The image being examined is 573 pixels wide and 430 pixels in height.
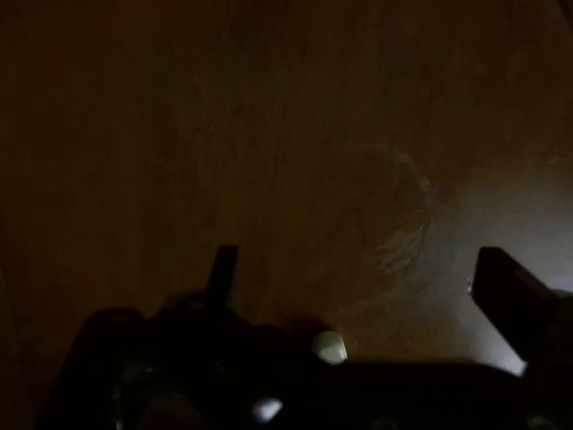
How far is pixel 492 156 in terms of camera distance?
0.354 meters

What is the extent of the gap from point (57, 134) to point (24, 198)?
6.5cm

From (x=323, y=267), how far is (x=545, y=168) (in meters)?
0.198

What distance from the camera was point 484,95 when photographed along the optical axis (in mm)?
329

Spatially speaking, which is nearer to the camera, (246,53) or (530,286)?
(530,286)

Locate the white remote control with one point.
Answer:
(330, 348)

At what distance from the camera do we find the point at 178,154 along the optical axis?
0.334m

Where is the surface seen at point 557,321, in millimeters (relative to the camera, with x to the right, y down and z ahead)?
(64, 25, 106)

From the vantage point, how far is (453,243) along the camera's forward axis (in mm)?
392

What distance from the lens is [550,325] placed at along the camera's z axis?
0.102 m

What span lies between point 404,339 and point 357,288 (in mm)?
85

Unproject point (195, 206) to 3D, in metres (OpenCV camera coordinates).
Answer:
(-0.075, -0.007, 0.356)

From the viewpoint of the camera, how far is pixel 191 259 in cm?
38.0

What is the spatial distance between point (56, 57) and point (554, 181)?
39.2cm

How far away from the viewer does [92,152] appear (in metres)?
0.328

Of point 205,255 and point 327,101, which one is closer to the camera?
point 327,101

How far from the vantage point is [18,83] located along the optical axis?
0.301 metres
